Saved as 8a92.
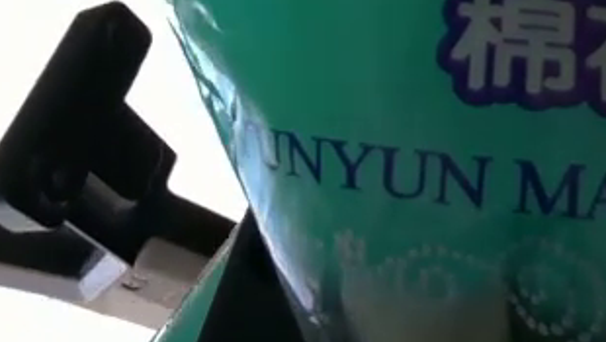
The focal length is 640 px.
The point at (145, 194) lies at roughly 30.3 cm from the camera.
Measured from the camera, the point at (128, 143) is 28.5 cm away.
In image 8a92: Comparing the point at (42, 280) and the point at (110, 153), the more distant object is the point at (42, 280).
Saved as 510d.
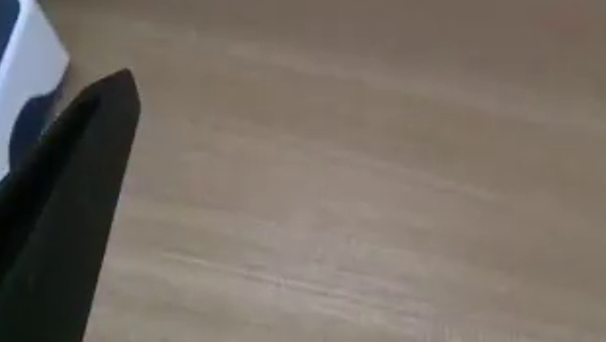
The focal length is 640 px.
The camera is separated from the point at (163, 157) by 34.8 cm.
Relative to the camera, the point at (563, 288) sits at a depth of 35.0 cm.
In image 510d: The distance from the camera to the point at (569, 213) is 36.7 cm.
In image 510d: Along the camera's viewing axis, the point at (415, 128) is 37.4 cm out.
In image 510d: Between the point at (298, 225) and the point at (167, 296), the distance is 7.5 cm.
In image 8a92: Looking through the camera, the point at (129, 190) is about 29.4 cm away.
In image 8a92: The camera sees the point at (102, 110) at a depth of 26.9 cm.
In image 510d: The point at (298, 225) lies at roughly 34.4 cm from the camera.
